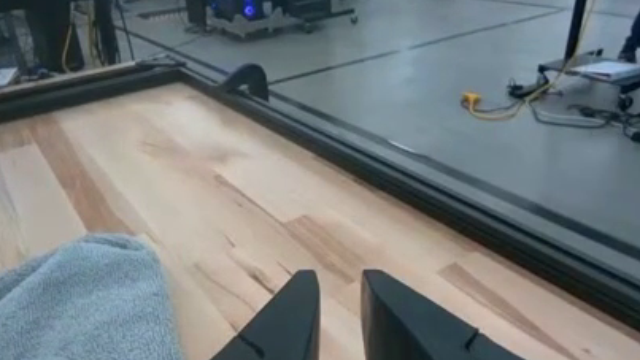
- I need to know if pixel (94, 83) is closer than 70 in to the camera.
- yep
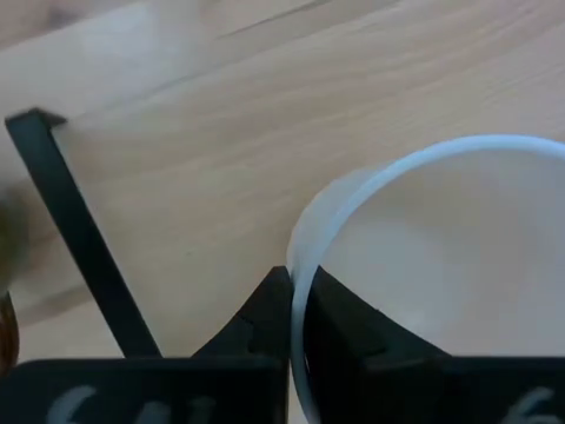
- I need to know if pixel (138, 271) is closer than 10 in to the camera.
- yep
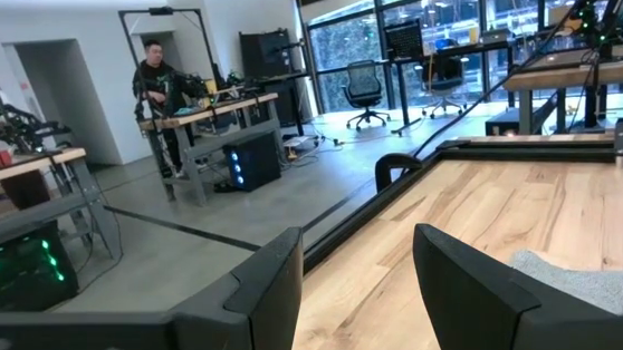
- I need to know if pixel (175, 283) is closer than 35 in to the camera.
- nope
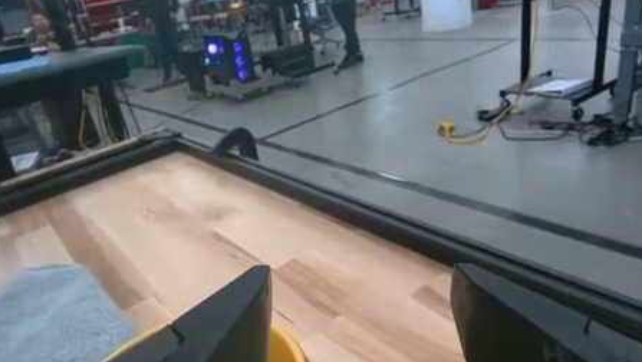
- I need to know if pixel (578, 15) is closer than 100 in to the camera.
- nope
